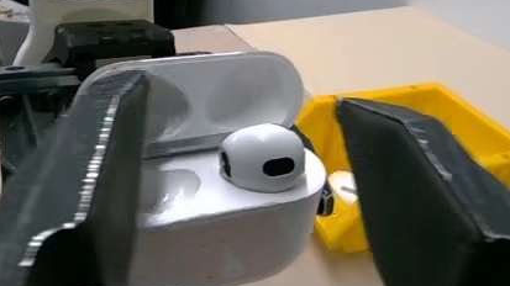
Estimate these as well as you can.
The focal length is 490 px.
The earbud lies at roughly 11 centimeters from the camera.
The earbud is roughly 2 centimeters across.
